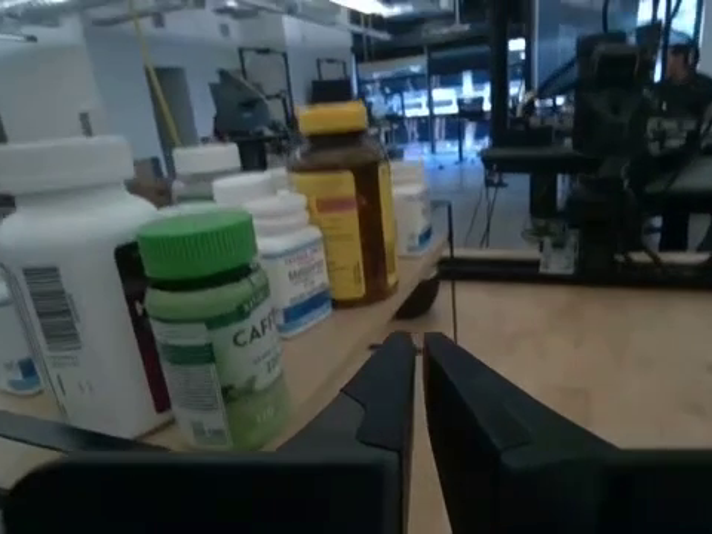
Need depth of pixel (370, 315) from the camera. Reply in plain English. Looks like 32.4 cm.
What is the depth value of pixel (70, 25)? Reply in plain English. The camera is 478.2 cm from pixel (70, 25).
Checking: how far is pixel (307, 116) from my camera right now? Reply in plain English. It's roughly 30.9 cm from the lens.
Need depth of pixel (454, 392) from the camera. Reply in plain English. Maybe 7.5 cm.
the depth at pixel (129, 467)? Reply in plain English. The depth is 3.6 cm.
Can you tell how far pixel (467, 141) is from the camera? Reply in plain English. Approximately 475.1 cm.
